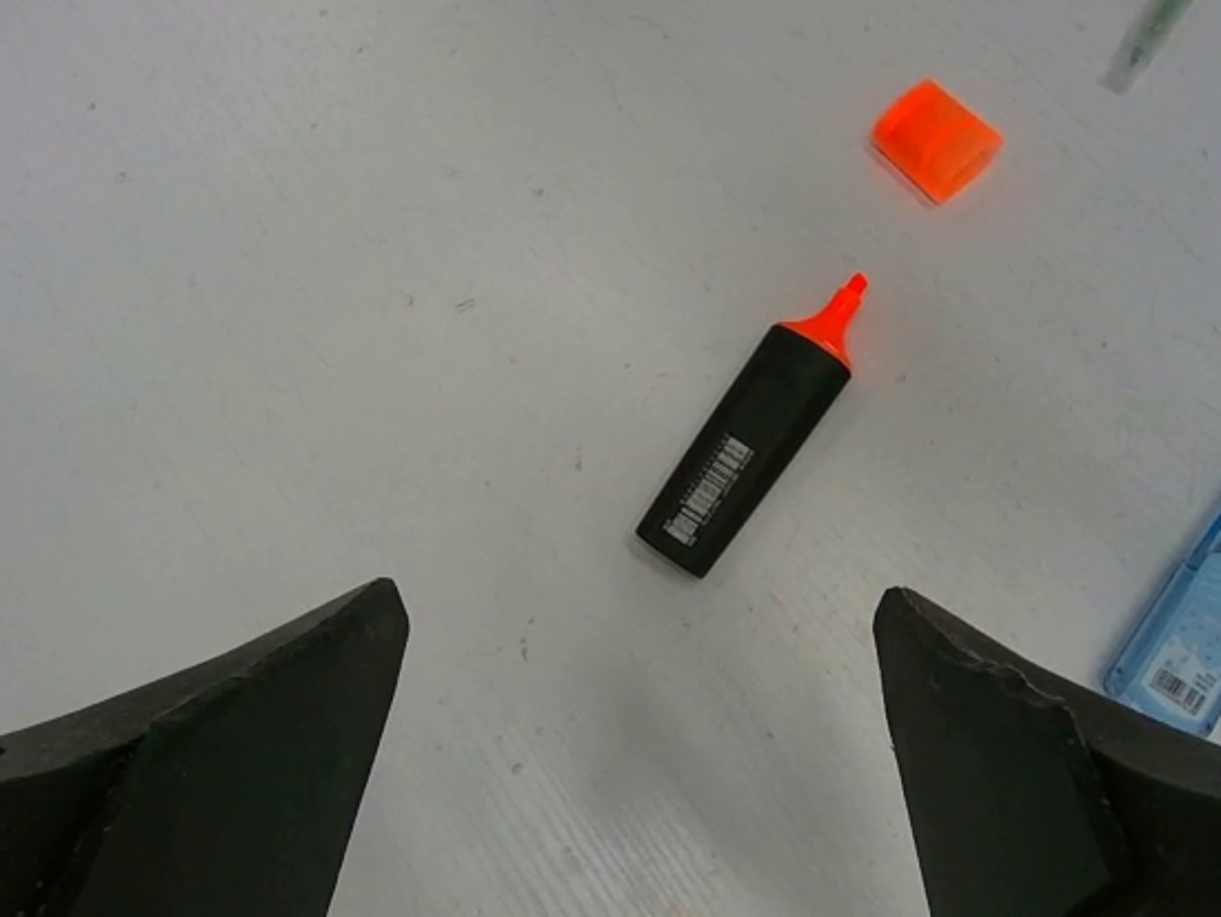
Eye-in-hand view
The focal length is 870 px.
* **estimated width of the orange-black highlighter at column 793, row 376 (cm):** 2.5
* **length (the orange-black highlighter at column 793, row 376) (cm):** 9.9
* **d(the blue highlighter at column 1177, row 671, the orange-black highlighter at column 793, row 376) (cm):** 12.5
